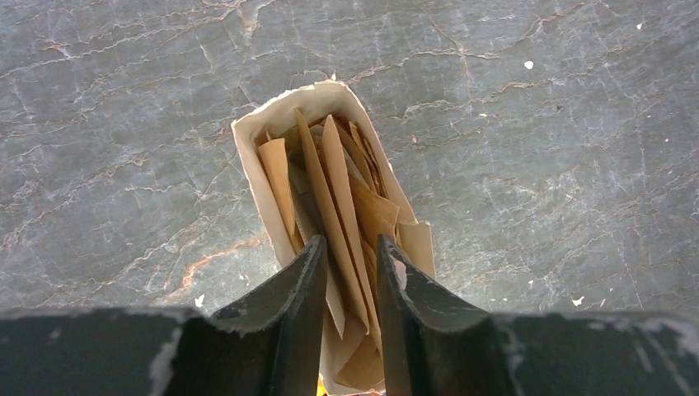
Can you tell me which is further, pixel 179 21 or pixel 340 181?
pixel 179 21

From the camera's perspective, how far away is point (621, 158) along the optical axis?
296 mm

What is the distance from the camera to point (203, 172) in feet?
0.90

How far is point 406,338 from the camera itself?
0.06m

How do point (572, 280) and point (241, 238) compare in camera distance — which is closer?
point (241, 238)

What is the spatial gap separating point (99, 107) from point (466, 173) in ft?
0.95

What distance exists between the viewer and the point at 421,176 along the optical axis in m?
0.29

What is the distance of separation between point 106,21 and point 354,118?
0.23 metres

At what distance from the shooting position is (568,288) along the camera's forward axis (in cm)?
30.1

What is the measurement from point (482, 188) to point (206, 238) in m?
0.22

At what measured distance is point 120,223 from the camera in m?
0.27

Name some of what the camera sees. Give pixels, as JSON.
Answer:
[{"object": "open pale packet", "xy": [247, 157]}]

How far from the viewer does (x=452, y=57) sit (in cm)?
28.1

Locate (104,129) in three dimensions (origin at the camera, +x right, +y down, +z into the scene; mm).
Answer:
(-191, -53, 268)

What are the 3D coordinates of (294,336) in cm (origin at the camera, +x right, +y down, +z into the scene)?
(-1.2, 2.6, 6.8)

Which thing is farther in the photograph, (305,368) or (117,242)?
(117,242)

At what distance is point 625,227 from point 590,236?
0.104 feet

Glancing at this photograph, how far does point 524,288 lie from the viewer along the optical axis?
29.9 centimetres
